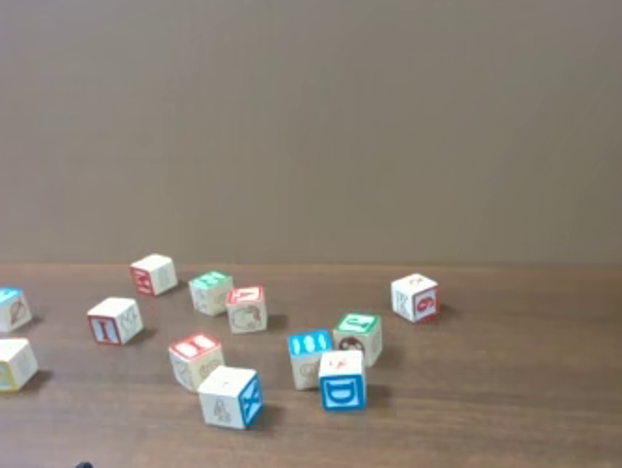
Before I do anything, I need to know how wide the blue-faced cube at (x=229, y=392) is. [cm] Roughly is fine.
4 centimeters
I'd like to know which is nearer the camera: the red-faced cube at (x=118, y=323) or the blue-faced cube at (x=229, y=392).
the blue-faced cube
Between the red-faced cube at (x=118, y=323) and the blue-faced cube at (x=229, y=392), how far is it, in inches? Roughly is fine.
7 inches
